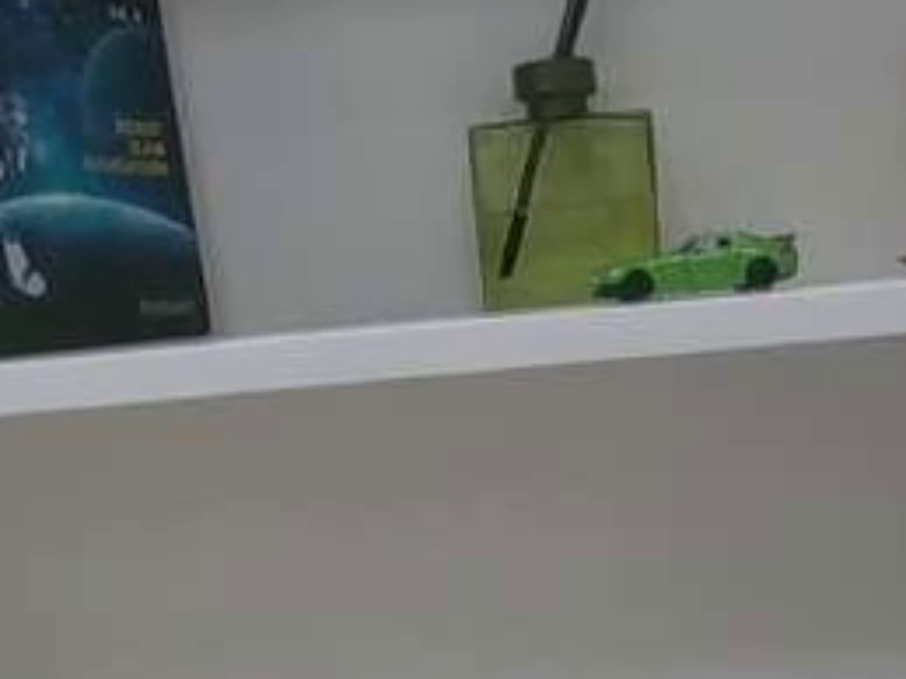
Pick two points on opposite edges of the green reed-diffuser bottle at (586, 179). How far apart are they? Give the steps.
Real size ≈ 8.7 cm
Edges: (473, 187), (655, 175)
Size in pixels = √((655 - 473)² + (187 - 175)²) = 182 px
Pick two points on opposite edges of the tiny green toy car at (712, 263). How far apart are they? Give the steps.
Real size ≈ 7.9 cm
Edges: (595, 276), (796, 255)
Size in pixels = √((796 - 595)² + (276 - 255)²) = 202 px
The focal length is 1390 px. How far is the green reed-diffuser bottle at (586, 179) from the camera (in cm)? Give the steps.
Distance from the camera = focal length × real size / size in pixels = 1390 × 8.7 / 182 = 66.4 cm
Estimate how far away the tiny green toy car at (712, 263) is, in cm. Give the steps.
Distance from the camera = focal length × real size / size in pixels = 1390 × 7.9 / 202 = 54.4 cm
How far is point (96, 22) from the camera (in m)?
0.631
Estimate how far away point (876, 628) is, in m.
0.740
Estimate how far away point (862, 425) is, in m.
0.721
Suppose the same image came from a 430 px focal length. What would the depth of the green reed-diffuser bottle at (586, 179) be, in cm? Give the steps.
Distance from the camera = focal length × real size / size in pixels = 430 × 8.7 / 182 = 20.6 cm
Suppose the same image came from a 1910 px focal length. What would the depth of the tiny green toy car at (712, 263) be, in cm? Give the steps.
Distance from the camera = focal length × real size / size in pixels = 1910 × 7.9 / 202 = 74.7 cm
